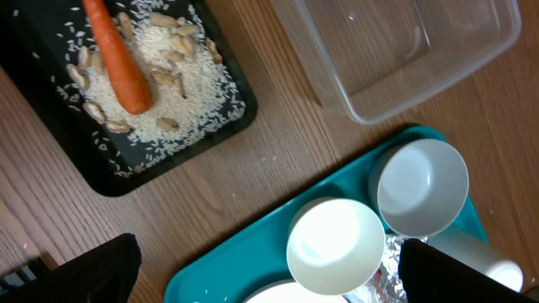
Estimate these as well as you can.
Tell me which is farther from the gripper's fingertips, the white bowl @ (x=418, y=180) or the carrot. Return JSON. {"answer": "white bowl"}
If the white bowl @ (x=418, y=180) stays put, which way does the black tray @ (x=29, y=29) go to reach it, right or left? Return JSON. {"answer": "right"}
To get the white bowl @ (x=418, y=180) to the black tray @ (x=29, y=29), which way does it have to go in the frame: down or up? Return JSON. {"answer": "up"}
